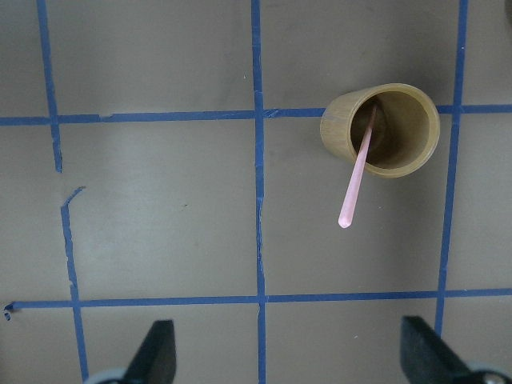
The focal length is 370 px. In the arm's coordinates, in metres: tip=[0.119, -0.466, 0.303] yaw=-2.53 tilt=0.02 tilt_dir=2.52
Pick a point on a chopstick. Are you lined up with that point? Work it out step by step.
Chopstick: at (356, 171)
Spot straight below the gripper: (265, 205)
Offset right in the picture: about 0.071 m
Offset up in the picture: about 0.053 m
Picture right, in the arm's axes = (cos(yaw), sin(yaw)) = (cos(-2.53), sin(-2.53)) = (-0.819, -0.574)
Picture up, in the arm's axes = (-sin(yaw), cos(yaw)) = (0.574, -0.819)
Move = offset right * picture right + offset up * picture up = 0.071 * (-0.819, -0.574) + 0.053 * (0.574, -0.819) = (-0.028, -0.084) m
Goal = tip + move = (0.119, -0.466) + (-0.028, -0.084) = (0.091, -0.550) m
Distance to move = sqrt((-0.028)^2 + (-0.084)^2) = 0.089 m
Lined up (within 0.02 m)? 0.089 >= 0.02, so no
